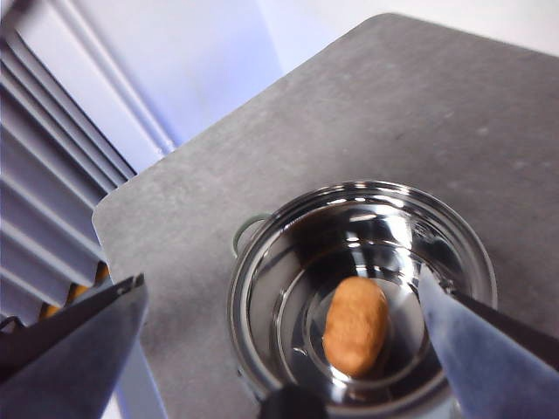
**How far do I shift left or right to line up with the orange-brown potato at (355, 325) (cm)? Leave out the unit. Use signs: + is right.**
+6.4

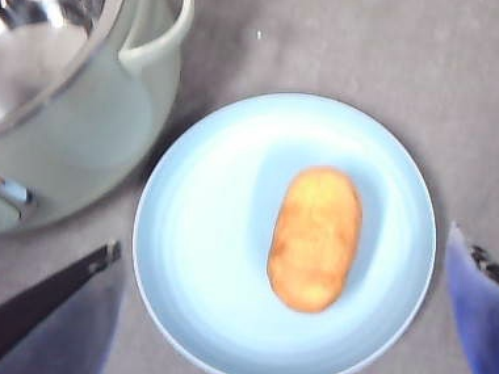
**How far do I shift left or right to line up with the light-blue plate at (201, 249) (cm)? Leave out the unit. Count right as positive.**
-5.9

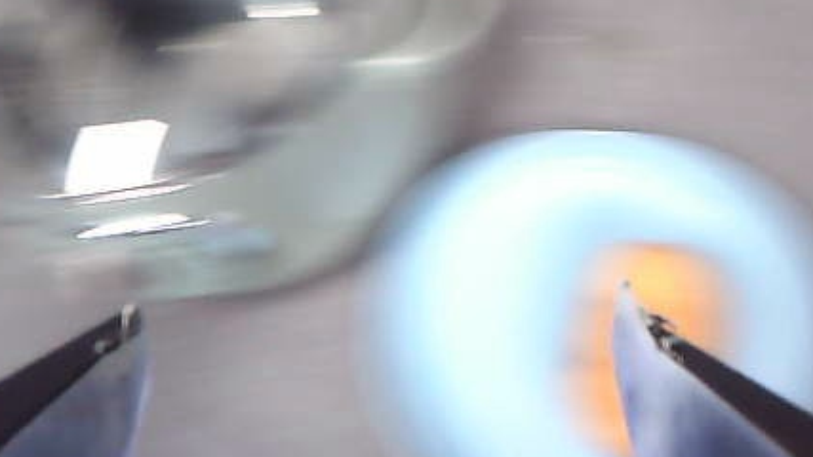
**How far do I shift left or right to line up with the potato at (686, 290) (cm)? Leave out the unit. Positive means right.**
+12.3

